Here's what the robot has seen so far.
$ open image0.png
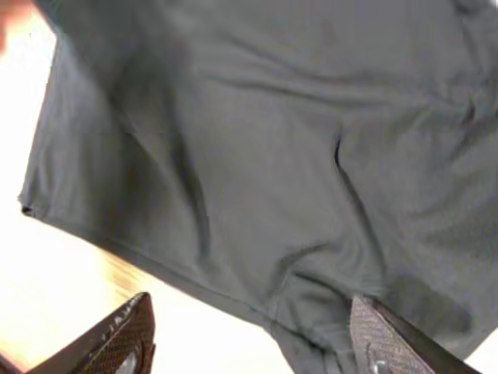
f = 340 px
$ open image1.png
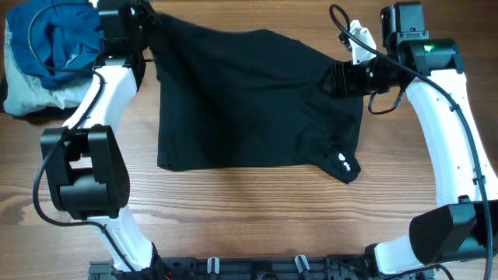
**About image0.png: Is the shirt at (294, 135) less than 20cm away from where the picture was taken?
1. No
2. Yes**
1

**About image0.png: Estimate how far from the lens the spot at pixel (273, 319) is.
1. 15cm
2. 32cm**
2

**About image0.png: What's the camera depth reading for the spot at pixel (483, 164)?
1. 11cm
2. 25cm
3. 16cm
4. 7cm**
2

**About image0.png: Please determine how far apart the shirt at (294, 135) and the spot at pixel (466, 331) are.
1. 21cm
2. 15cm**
1

